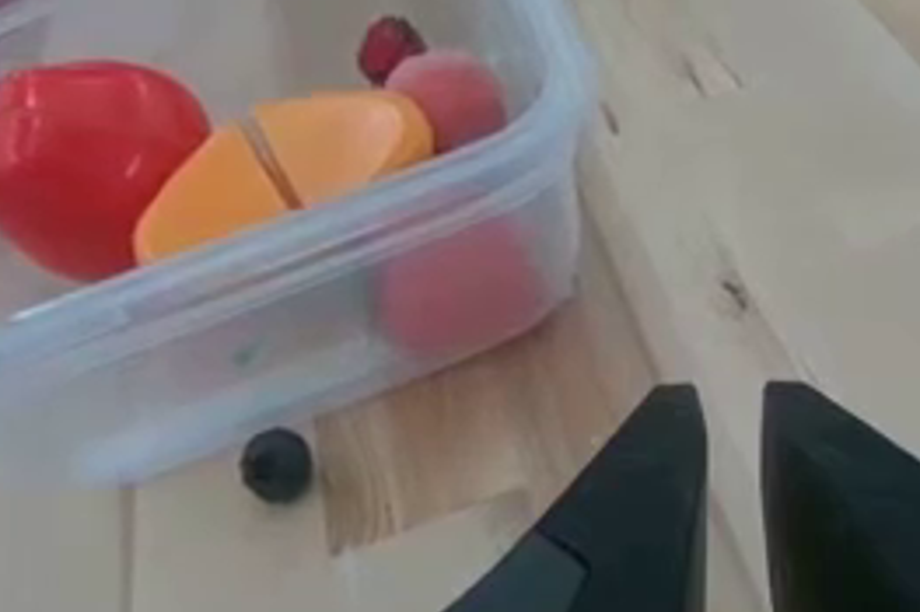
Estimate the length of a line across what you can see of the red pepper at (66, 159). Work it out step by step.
Real size ~ 5.2 cm
Edge pixels: (18, 242), (123, 65)
Apparent size = sqrt((123 - 18)**2 + (242 - 65)**2) = 206 px
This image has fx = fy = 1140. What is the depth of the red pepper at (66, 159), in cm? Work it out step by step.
Distance from the camera = focal length * real size / apparent size = 1140 * 5.2 / 206 = 28.8 cm
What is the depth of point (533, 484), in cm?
23.9
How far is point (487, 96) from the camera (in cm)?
30.4
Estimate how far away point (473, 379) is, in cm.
26.3
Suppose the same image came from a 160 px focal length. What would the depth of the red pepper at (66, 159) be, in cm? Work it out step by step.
Distance from the camera = focal length * real size / apparent size = 160 * 5.2 / 206 = 4.0 cm
